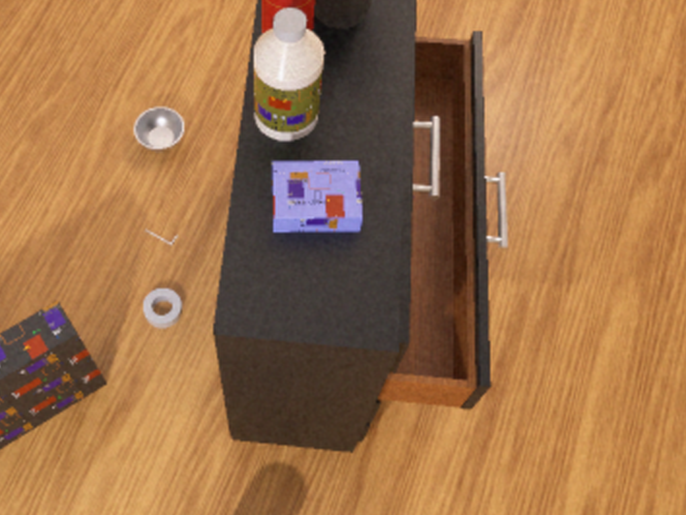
(1) Which is closer: the box at pixel (316, 196), the bowl at pixel (159, 128)? Format: JSON
Solution: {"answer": "box"}
(2) What depth would a depth sensor at the camera report for point (227, 326) (inches)? Format: JSON
Solution: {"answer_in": 29.9}
(3) How far is point (312, 486) from where the picture was taken (inches)? Format: JSON
Solution: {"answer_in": 44.3}
(4) Of point (347, 279) and point (500, 192), which one is farther from the camera? Format: JSON
Solution: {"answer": "point (500, 192)"}
(5) Please tell me the depth of point (74, 488) as seen from the camera. In inches, please. Format: JSON
Solution: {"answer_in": 42.9}
